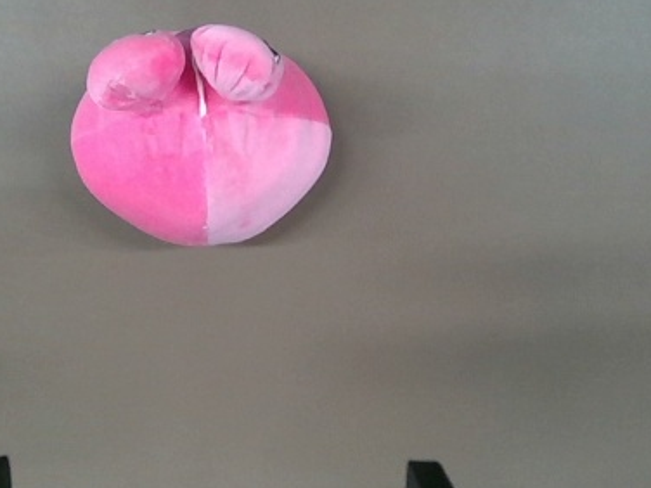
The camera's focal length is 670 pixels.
Query: For this image, determine the depth of pixel <534, 2>. A rough figure will do. Answer in a sentence.
Result: It's roughly 56cm from the lens.
Query: distance from pixel <123, 412> to the toy at <205, 154>? A rough figure will do. Answer in a sentence.
Result: I'd say 30cm.
Query: Which is further off, pixel <326, 44> or the toy at <205, 154>? Answer in a sentence.
Result: Pixel <326, 44>, it's more distant.
Query: Tell me if pixel <274, 379> is nearer to the camera than 30cm.
Result: no
Query: How much distance separates the camera from pixel <49, 402>? A rough figure will do. Tell me briefly.
Result: 59cm, roughly.
Query: What is the distance between the camera and pixel <350, 350>? A rough figure will do. Tell me briefly.
Result: Around 60cm.
Query: Need depth of pixel <615, 115> from the camera. A rough figure will do. Tell me briefly.
Result: Looks like 58cm.
Query: Estimate how far from the lens pixel <123, 412> is. A rough figure will do. Tell me briefly.
Result: About 60cm from the camera.
